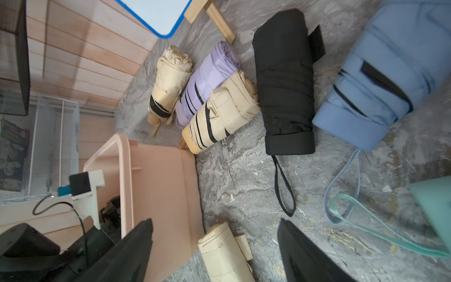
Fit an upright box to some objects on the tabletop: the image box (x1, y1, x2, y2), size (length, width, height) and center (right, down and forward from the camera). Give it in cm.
1. black folded umbrella: [252, 9, 325, 217], [20.8, 6.7, 3.9], [7.7, -3.0, 18.7] cm
2. beige folded umbrella: [182, 70, 260, 154], [15.0, 5.5, 4.6], [-0.9, -2.8, 25.4] cm

